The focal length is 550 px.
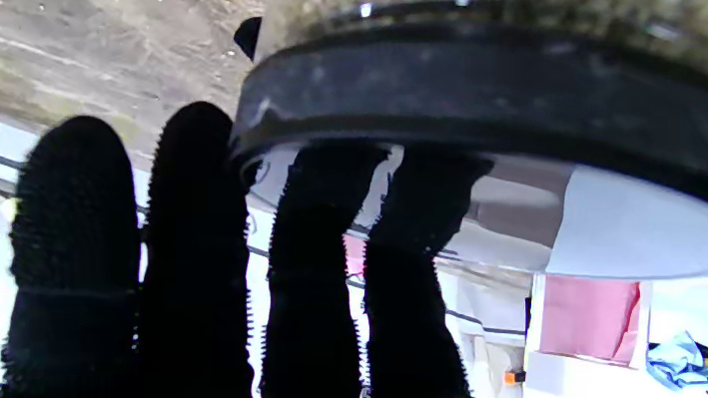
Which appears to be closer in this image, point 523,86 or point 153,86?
point 523,86

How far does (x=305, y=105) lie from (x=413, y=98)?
0.047ft

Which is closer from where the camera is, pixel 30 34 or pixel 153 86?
pixel 30 34

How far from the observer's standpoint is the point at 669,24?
6.7cm

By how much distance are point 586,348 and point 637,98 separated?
35.6cm

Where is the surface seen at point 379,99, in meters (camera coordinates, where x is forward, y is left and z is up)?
(0.065, -0.003, 0.012)

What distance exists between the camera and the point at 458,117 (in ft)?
0.202

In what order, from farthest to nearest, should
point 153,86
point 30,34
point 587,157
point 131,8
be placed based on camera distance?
point 153,86
point 30,34
point 131,8
point 587,157

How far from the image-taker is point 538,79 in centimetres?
6.1

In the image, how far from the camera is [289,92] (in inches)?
2.80

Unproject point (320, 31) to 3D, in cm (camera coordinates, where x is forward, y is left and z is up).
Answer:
(7.3, 0.5, 2.2)

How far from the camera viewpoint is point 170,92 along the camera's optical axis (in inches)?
12.51

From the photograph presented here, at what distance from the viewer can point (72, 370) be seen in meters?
0.073

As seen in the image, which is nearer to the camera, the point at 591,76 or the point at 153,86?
the point at 591,76

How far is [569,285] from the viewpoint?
38.8 cm

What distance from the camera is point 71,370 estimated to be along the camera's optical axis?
73 millimetres

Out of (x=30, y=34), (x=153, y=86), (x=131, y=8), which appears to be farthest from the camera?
(x=153, y=86)

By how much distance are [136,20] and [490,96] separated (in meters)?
0.223

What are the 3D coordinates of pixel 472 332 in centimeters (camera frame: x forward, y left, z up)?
(110.2, -23.5, -26.8)

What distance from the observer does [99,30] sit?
25.6 centimetres

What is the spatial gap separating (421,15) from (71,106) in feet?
1.236
